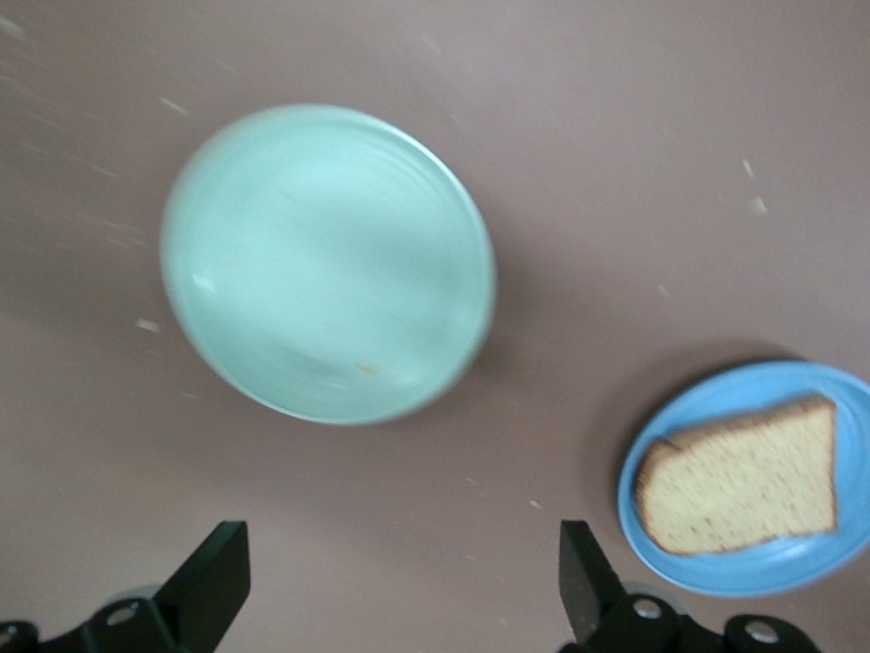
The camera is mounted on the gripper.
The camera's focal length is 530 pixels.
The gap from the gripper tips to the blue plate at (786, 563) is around 39.0 centimetres.
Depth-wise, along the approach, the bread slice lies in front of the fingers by 20.5 centimetres.
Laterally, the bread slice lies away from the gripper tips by 21.9 centimetres to the right.
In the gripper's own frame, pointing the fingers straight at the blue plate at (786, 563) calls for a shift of 28.1 centimetres to the right and 13.9 centimetres down.
